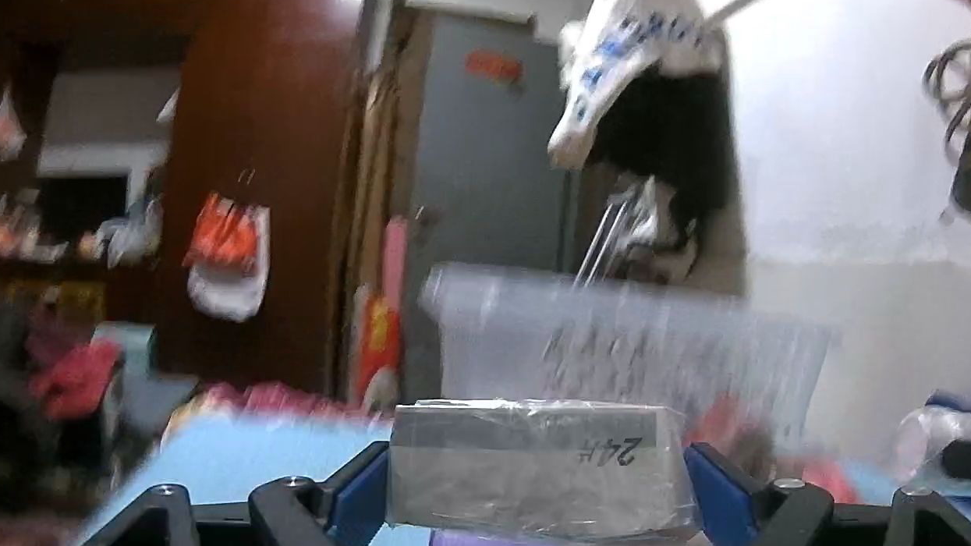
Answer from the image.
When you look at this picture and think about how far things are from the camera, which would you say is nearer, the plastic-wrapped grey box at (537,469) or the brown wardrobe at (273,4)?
plastic-wrapped grey box
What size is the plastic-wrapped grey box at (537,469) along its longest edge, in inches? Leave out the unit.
2.8
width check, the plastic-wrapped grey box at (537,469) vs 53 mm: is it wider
No
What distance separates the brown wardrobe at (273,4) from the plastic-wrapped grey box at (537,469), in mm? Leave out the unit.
2654
